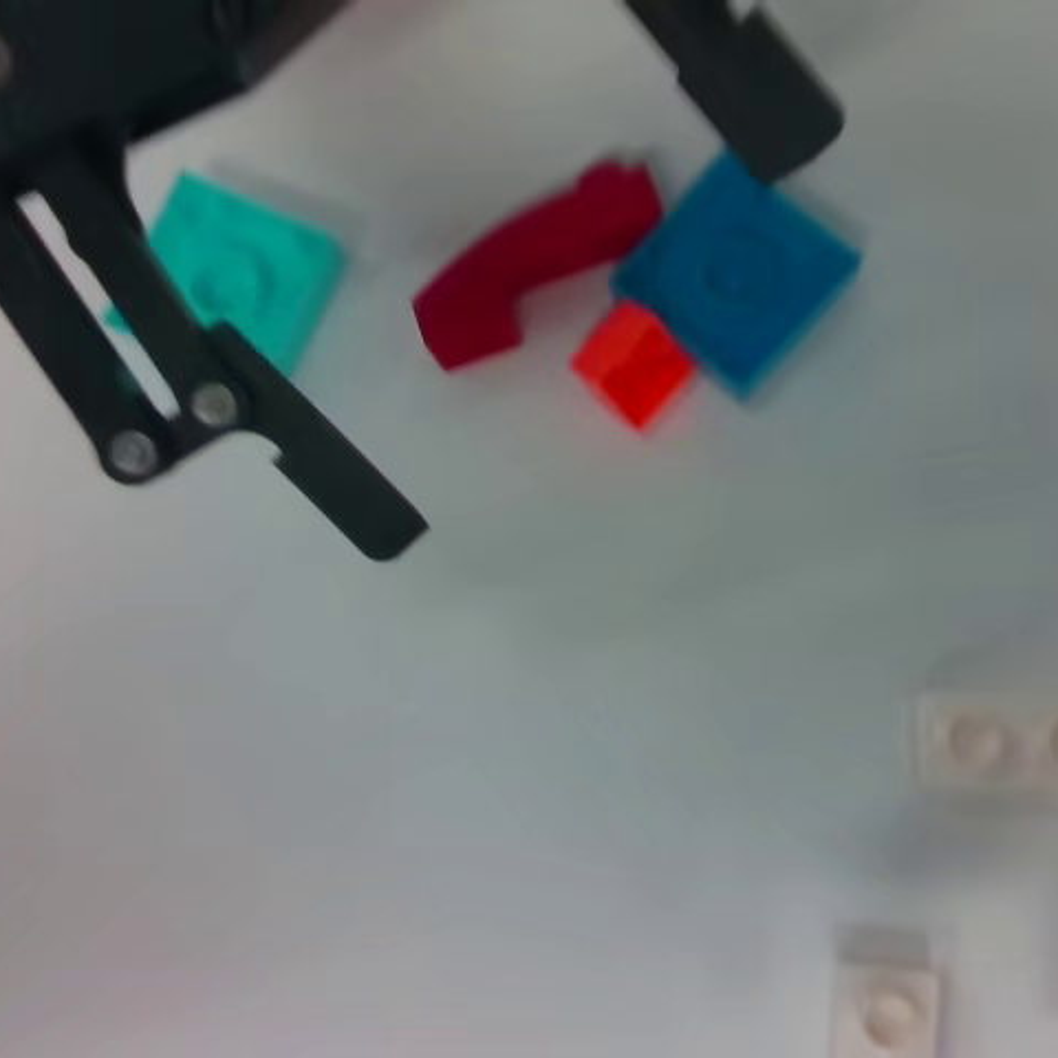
If you counted objects on each side of the photo's vertical midline, which side's count, left or right, would include the teal block @ x=252, y=270?
[A] left [B] right
[A] left
If the arm slides the blue block @ x=743, y=270 to the right in the image, does that move it away from or toward the teal block @ x=252, y=270?
[A] toward [B] away from
[B] away from
If the camera wanted to lean toward the blue block @ x=743, y=270, which way would it lean, right or left?
[A] left [B] right
[B] right
